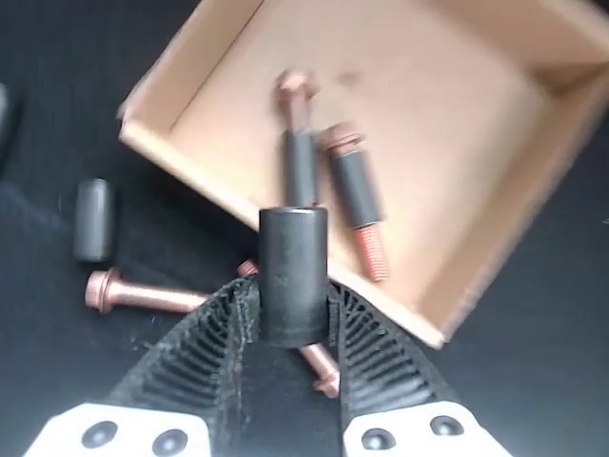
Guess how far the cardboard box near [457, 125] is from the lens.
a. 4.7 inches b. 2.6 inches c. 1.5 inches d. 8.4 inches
d
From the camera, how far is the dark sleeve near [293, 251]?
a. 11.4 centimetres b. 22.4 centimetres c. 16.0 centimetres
a
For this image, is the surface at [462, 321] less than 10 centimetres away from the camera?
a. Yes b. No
b
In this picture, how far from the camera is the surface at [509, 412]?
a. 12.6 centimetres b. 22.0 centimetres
b
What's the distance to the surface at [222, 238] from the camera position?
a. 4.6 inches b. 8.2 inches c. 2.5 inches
b
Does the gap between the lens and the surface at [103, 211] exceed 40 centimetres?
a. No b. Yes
a
